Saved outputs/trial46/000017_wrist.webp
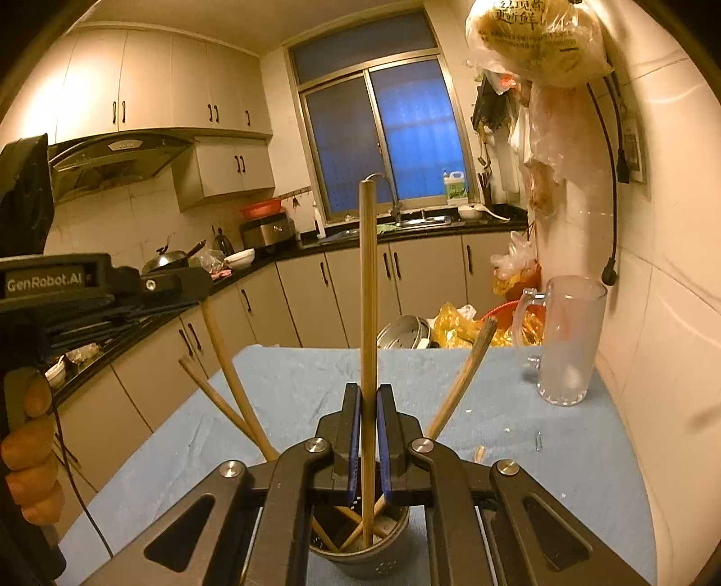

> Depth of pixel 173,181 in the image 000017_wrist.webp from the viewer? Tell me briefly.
1335 mm or so.
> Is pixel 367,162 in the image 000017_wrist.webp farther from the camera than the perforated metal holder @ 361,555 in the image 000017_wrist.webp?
Yes.
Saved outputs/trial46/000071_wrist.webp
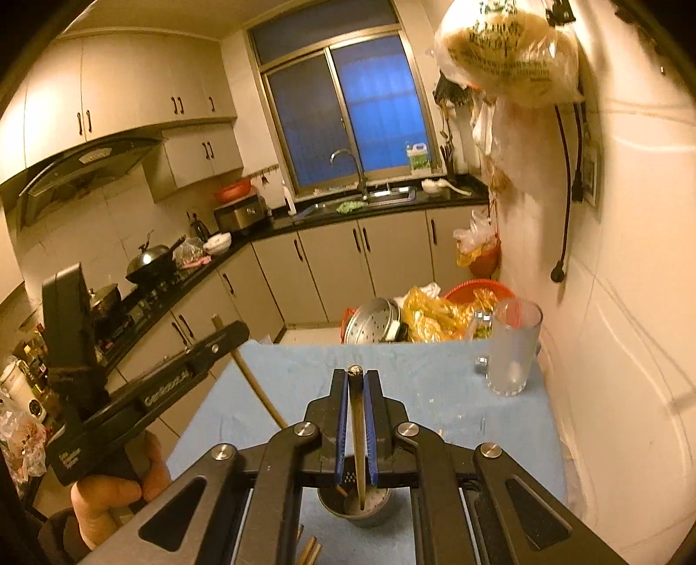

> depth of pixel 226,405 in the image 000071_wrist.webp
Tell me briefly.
Roughly 504 mm.
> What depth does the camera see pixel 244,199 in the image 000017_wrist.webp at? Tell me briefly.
Depth: 1953 mm.
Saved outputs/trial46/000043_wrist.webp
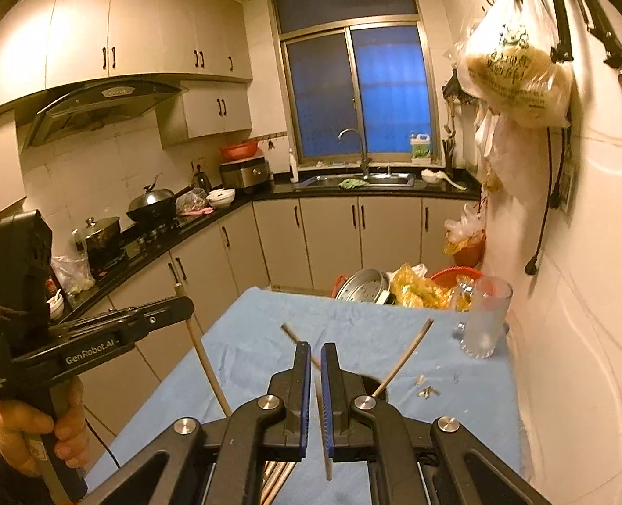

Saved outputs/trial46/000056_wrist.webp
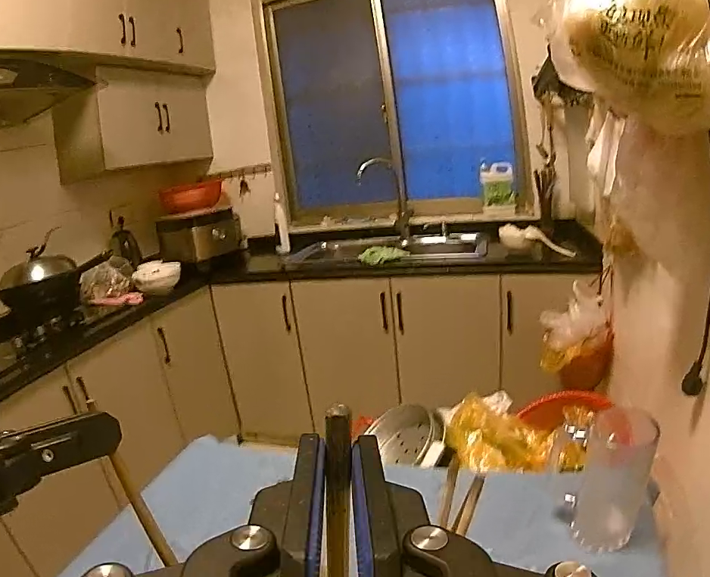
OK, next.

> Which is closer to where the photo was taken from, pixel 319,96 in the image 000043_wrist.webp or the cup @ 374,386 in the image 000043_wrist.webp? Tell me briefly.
The cup @ 374,386 in the image 000043_wrist.webp is nearer the lens.
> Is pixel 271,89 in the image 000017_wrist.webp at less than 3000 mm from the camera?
Yes.
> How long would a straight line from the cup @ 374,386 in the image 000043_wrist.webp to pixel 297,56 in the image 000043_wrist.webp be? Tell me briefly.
2313 mm
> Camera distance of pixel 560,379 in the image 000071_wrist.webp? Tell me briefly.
491 mm.
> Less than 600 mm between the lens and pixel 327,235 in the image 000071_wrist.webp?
No.
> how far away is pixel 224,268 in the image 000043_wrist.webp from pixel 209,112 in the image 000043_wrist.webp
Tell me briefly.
Roughly 1109 mm in a straight line.
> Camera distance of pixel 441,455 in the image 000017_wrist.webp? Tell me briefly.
The depth is 73 mm.
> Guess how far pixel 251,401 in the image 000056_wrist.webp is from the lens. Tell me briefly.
About 1878 mm.
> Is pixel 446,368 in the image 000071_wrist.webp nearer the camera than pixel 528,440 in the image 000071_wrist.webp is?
No.
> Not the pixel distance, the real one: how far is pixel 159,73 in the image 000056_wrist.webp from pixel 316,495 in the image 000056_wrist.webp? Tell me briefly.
That's roughly 2123 mm.
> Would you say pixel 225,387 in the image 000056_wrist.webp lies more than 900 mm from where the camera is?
Yes.
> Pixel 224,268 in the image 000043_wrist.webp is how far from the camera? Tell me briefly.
Looks like 1553 mm.
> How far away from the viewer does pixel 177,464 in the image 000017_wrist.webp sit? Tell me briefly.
Somewhere near 293 mm.
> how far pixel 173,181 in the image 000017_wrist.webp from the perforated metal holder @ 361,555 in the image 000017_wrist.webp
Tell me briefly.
Roughly 2032 mm in a straight line.
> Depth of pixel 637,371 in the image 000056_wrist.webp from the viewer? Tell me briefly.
915 mm.
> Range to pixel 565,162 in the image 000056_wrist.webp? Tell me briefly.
About 1638 mm.
